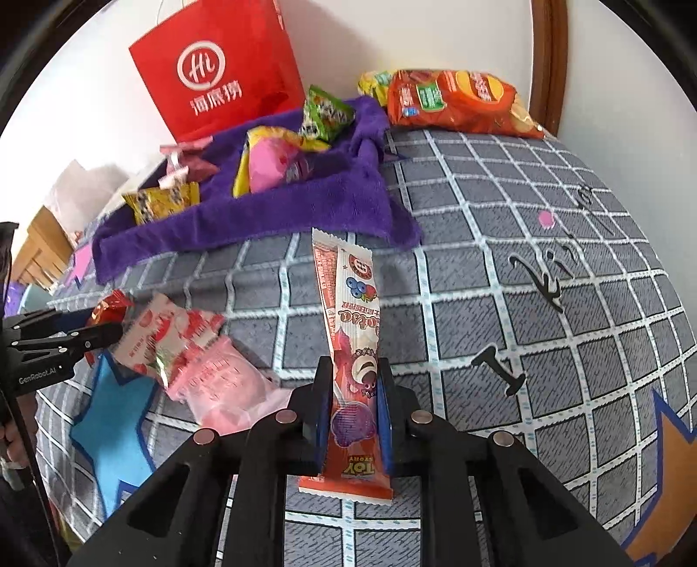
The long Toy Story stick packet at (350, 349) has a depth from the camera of 4.1 inches.
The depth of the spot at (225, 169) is 11.3 inches.
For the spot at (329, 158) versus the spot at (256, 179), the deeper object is the spot at (329, 158).
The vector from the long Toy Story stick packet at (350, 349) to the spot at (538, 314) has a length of 4.4 inches.
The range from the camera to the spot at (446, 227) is 6.8 inches.
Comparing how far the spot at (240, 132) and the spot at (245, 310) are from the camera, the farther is the spot at (240, 132).
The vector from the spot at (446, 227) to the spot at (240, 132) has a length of 12.6 inches.
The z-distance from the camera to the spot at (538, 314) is 5.1 inches.
